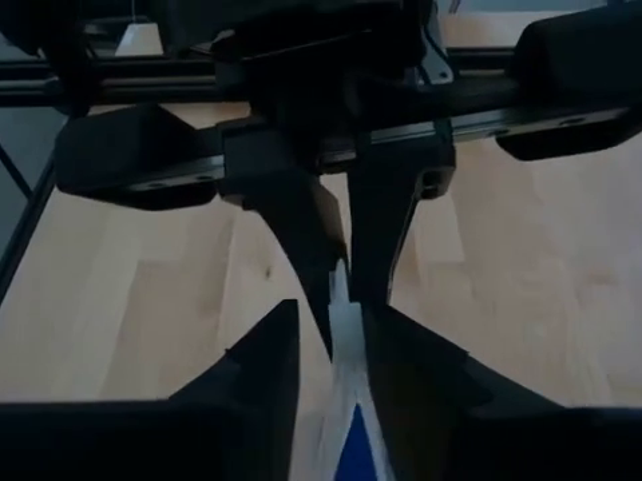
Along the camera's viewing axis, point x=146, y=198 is 173 mm out.
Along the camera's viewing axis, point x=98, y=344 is 351 mm out.
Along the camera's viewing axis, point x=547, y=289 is 385 mm out.
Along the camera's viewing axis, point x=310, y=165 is 140 mm out.
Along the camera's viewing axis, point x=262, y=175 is 126 mm out.
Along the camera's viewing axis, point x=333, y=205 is 162 mm out.
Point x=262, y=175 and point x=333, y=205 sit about 42 mm from each other.
